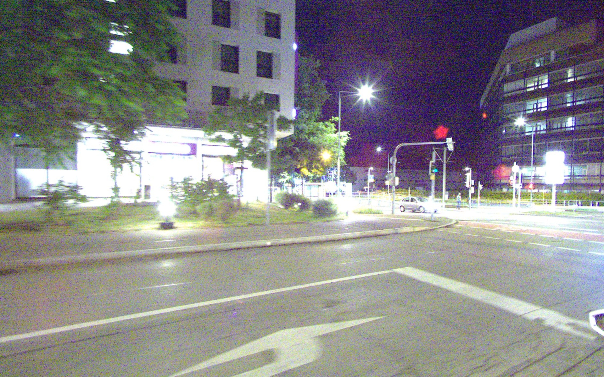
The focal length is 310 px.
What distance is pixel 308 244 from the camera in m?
8.08

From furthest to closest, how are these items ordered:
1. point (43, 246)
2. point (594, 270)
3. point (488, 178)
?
point (488, 178), point (43, 246), point (594, 270)

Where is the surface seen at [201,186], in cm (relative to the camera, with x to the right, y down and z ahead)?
(-400, -17, 1206)

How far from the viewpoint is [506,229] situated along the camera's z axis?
12.2 meters

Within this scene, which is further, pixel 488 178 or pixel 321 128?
pixel 488 178

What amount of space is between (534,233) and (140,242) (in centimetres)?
1254

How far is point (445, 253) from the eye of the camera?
718 centimetres

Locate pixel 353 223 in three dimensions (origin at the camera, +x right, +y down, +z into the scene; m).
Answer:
(1.78, 1.16, 11.30)

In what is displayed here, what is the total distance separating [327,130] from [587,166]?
45384 mm

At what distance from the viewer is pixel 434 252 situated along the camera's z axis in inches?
290

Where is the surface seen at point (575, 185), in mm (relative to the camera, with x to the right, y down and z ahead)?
(43762, -861, 49922)

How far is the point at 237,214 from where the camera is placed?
1320 centimetres

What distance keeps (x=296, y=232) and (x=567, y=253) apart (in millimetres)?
6865

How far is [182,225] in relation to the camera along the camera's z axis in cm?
949

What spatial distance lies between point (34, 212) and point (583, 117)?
66.9 meters

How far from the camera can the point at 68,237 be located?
7.17 m

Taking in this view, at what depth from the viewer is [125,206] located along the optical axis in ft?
46.6

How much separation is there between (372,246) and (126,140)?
937 centimetres

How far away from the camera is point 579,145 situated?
49388mm

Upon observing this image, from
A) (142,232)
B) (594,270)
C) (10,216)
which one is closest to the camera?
(594,270)

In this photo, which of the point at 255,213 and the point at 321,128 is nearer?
the point at 255,213

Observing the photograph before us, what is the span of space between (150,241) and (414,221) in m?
11.1

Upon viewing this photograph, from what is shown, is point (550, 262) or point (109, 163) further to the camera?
point (109, 163)
